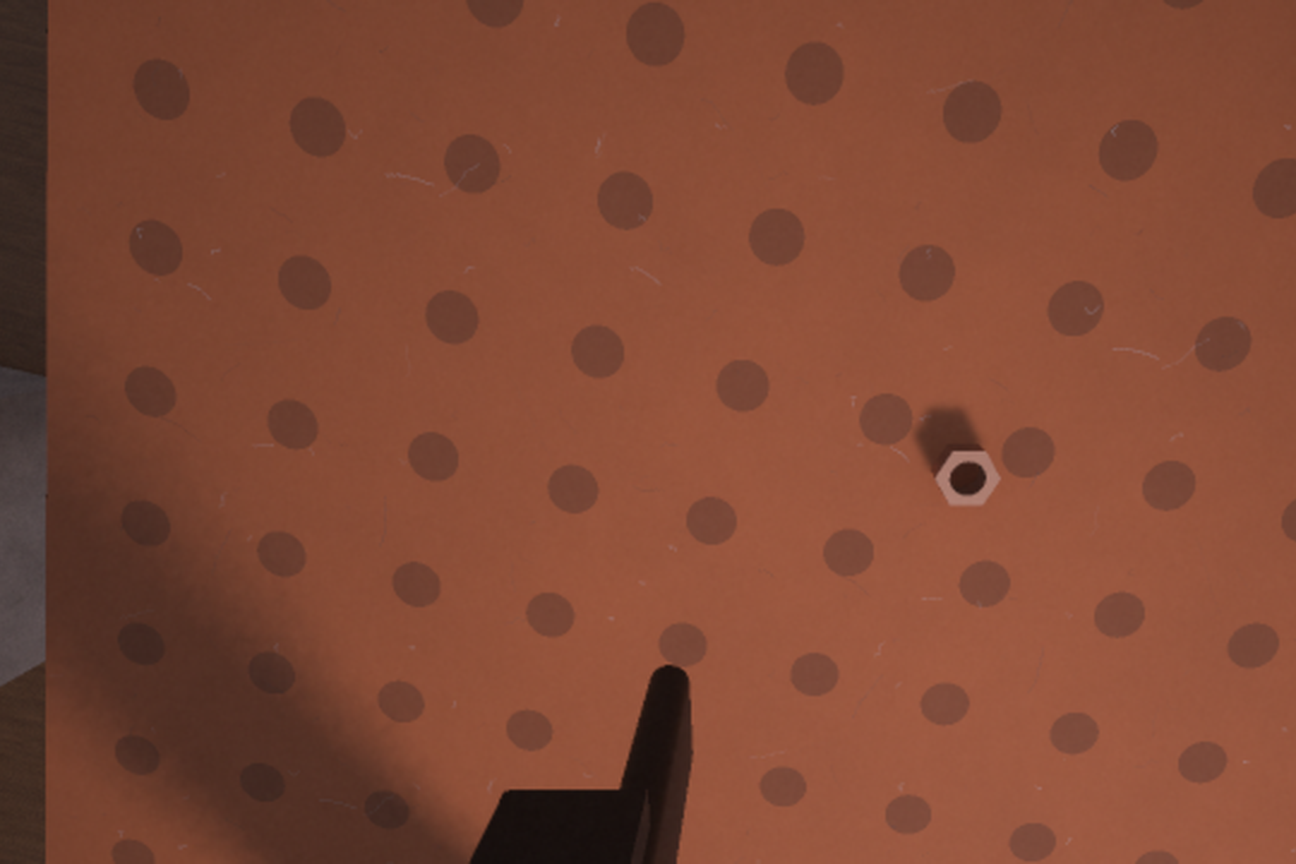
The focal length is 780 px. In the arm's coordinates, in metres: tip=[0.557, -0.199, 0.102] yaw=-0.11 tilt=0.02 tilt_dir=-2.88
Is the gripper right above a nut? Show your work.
Nut: pixel (973, 490)
Going straight down, the gripper lands at: (884, 452)
Gap right in the picture ≈ 0.029 m
Gap up in the picture ≈ -0.012 m
Picture right, in the arm's axes = (cos(yaw), sin(yaw)) = (cos(-0.11), sin(-0.11)) = (0.994, -0.110)
Picture up, in the arm's axes = (-sin(yaw), cos(yaw)) = (0.110, 0.994)
Move = gap right × picture right + gap up × picture up = 0.029 × (0.994, -0.110) + (-0.012) × (0.110, 0.994) = (0.028, -0.015) m
New position = tip + move = (0.557, -0.199) + (0.028, -0.015) = (0.585, -0.214) m
Length of the move = √(0.028² + (-0.015)²) = 0.032 m
Lined up (within 0.02 m)? 0.032 ≥ 0.02, so no
